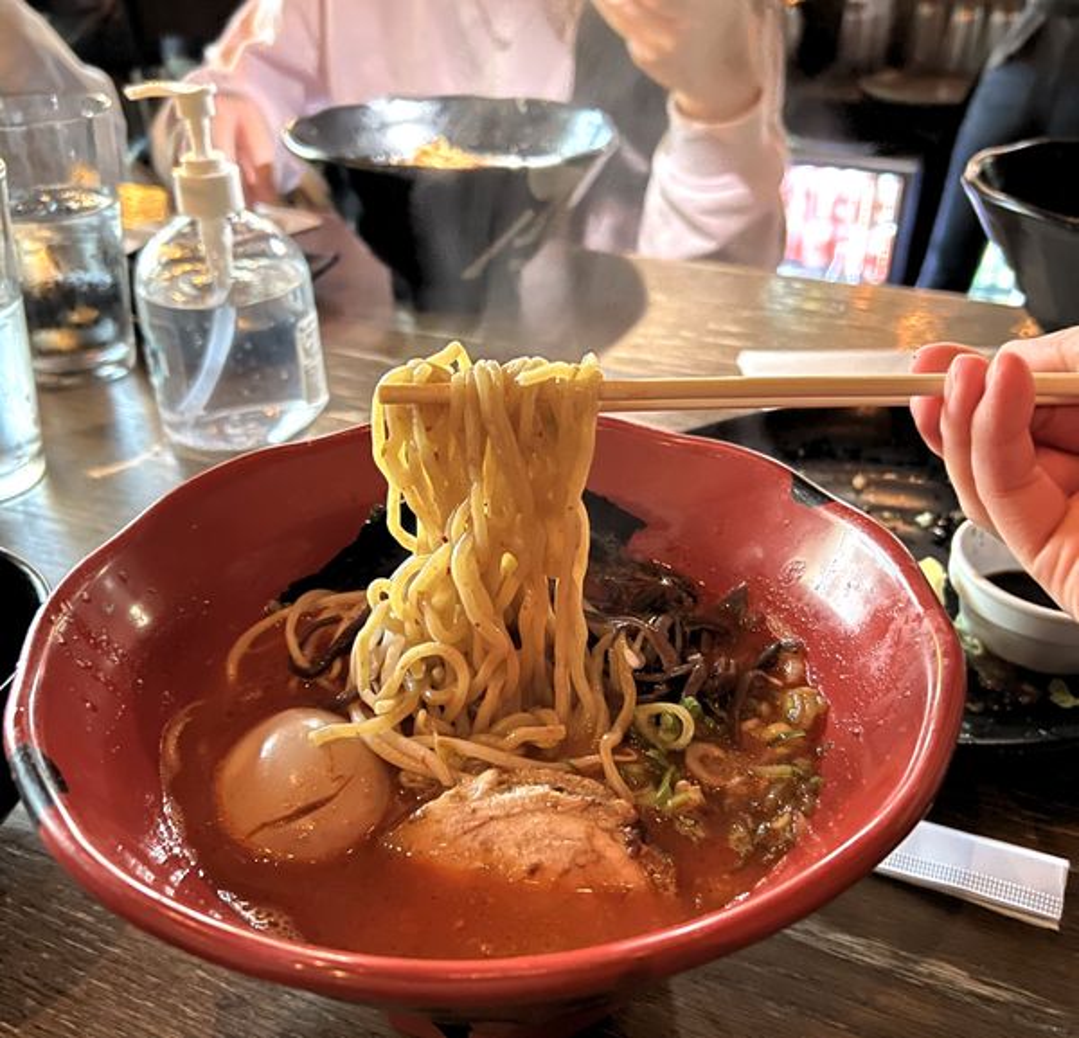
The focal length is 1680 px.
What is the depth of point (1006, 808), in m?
0.541
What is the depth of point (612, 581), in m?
0.585
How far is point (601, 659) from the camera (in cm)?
55.9
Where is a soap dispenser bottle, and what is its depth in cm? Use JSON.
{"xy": [223, 303], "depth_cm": 73.0}
